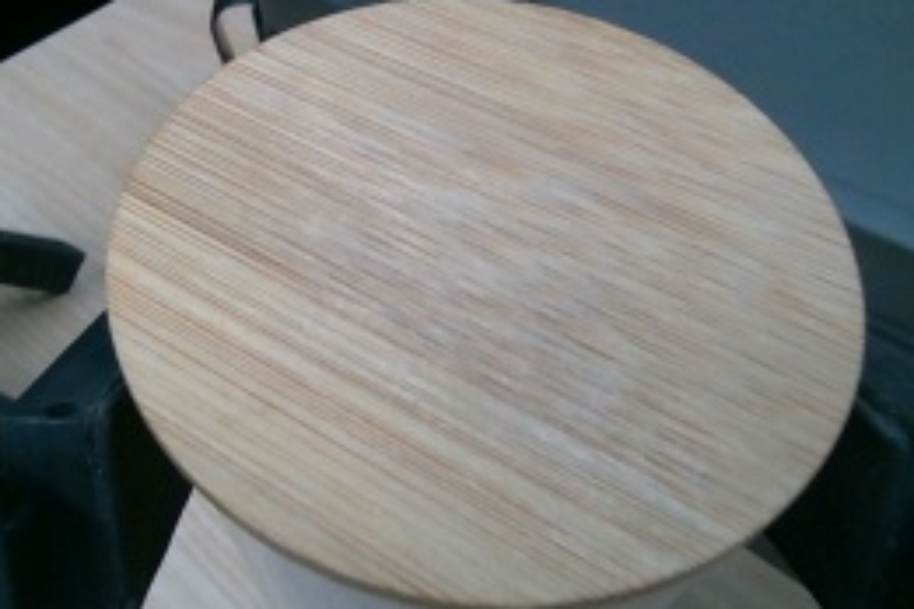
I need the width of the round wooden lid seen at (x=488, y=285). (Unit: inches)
My estimate is 2.7 inches.
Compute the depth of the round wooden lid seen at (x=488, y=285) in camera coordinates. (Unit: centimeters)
Roughly 6.9 centimeters.
